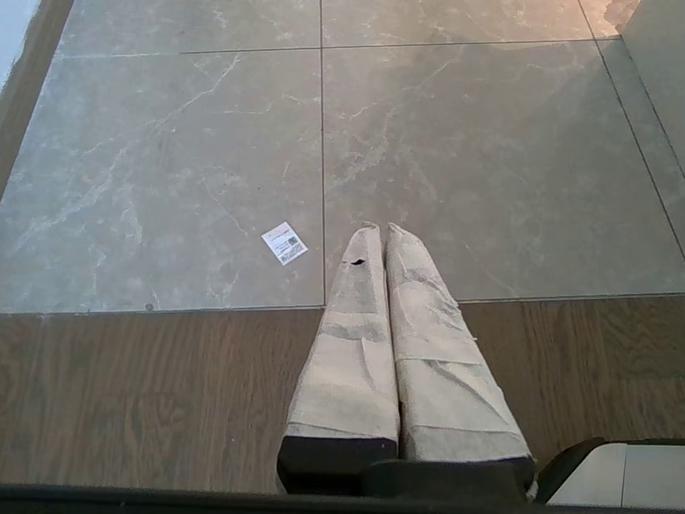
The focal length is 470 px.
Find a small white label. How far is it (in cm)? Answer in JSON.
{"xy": [282, 240], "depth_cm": 80.5}
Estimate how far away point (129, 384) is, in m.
0.694
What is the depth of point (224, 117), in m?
0.935
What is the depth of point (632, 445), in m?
0.416
